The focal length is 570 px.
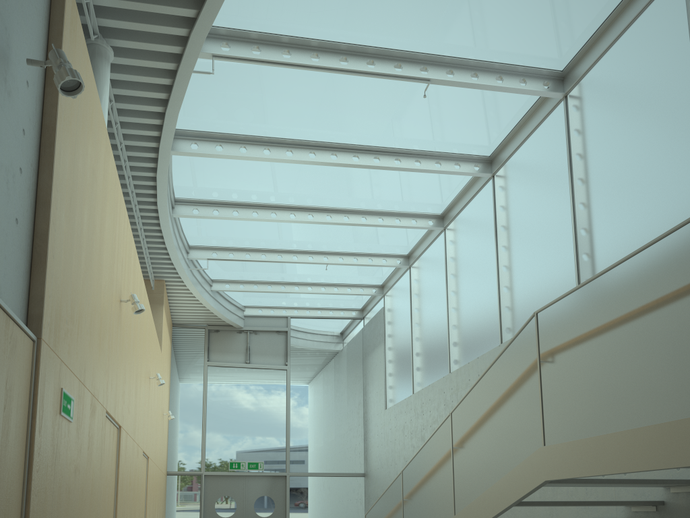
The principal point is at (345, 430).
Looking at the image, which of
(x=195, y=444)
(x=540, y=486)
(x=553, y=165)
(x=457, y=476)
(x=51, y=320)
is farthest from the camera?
(x=195, y=444)

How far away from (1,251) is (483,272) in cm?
715

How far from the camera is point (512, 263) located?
7.66 metres

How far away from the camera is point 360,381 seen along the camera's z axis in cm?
1456

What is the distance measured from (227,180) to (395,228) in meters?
3.27

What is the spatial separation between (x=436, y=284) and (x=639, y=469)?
24.7ft

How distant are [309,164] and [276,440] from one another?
290 inches

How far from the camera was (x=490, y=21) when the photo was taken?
225 inches

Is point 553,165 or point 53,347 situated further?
point 553,165

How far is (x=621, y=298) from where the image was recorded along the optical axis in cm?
338

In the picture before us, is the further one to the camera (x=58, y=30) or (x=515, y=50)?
(x=515, y=50)

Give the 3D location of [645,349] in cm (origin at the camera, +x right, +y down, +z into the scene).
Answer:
(167, -45, 318)

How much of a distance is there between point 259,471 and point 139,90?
906 centimetres

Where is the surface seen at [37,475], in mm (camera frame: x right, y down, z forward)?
(-1498, 220, 2787)

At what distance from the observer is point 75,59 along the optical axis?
10.9 ft

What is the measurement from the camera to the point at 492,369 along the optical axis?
16.0 ft

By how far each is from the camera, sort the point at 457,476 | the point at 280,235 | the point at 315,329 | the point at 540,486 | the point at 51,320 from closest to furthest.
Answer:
the point at 51,320, the point at 540,486, the point at 457,476, the point at 280,235, the point at 315,329

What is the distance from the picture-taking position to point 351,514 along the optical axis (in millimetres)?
14014

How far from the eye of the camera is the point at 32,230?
2838mm

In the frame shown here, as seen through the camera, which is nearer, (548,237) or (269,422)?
(548,237)

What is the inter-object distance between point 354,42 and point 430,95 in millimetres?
1274

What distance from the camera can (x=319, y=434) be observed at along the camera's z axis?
14.1m

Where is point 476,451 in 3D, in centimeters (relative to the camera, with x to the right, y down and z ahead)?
(117, 19, 513)
